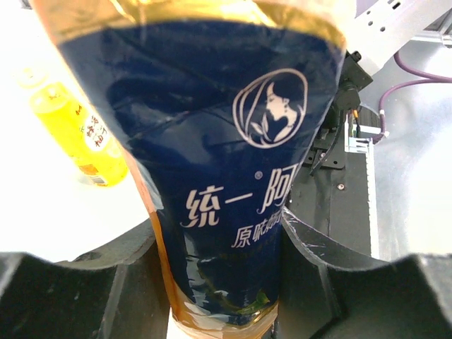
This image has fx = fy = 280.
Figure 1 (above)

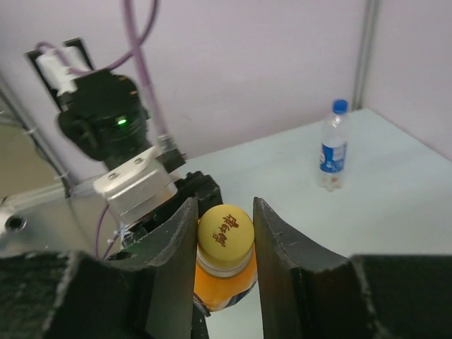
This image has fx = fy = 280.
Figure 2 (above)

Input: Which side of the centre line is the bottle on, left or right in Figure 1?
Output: left
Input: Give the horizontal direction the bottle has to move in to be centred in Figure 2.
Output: left
